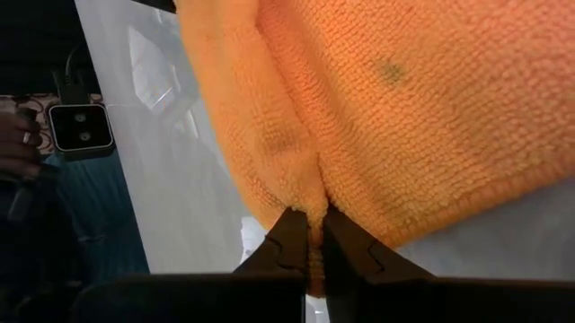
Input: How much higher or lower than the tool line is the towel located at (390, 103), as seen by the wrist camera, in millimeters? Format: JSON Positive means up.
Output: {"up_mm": 42}
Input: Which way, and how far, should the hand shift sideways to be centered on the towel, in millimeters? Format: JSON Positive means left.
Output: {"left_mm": -19}
